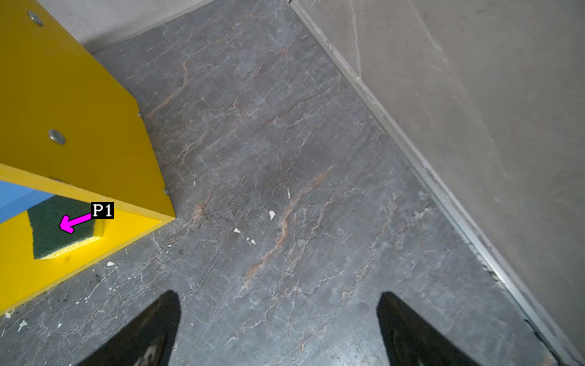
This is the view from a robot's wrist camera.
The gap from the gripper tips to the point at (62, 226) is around 29 cm.
